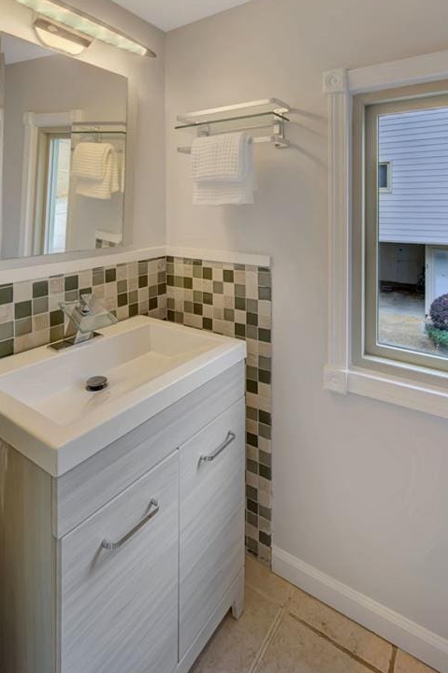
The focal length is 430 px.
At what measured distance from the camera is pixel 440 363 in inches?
52.3

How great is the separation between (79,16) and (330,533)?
1973mm

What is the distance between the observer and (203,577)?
4.45 feet

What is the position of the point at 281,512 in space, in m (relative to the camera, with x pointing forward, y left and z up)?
(1.74, -0.23, -0.71)

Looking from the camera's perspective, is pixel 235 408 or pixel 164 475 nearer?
pixel 164 475

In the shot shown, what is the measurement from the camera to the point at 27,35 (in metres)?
1.29

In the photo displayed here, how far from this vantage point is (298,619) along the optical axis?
1.60 m

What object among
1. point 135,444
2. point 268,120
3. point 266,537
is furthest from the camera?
point 266,537

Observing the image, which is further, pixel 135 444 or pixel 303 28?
pixel 303 28

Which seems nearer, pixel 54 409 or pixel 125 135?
pixel 54 409

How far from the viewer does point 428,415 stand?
4.33 ft

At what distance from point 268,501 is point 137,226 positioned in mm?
1244

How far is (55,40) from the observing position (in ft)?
4.47

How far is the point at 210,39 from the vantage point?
162 cm

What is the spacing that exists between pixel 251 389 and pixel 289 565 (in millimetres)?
728

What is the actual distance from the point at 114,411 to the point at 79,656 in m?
0.53

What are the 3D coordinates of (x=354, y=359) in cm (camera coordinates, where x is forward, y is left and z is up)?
(147, -45, -8)

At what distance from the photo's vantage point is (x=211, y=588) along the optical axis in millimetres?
1412

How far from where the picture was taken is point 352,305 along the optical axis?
1.44 metres

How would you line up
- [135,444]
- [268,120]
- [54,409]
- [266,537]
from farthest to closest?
1. [266,537]
2. [268,120]
3. [54,409]
4. [135,444]

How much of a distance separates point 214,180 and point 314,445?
102 centimetres

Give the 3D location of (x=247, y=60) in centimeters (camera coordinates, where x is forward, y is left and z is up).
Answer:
(153, -8, 98)

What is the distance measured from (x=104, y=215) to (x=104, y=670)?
53.6 inches
